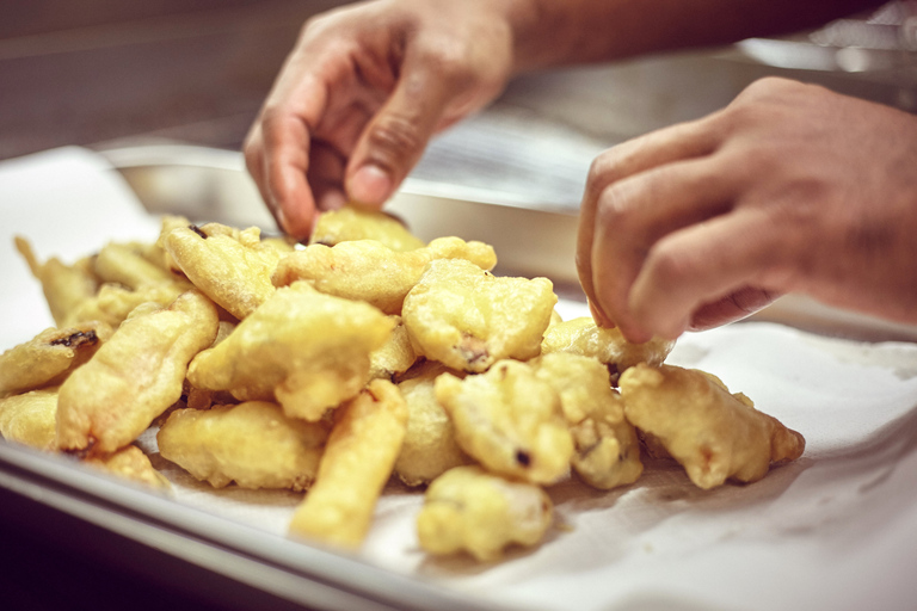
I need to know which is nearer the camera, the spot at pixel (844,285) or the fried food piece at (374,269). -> The spot at pixel (844,285).
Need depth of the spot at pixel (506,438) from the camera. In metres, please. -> Roughly 0.337 metres.
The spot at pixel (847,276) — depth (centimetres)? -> Roughly 33.9 centimetres.
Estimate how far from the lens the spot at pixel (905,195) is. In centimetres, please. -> Roughly 33.4 centimetres.
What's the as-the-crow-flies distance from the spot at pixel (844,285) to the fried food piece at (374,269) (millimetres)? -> Roughly 167 millimetres.
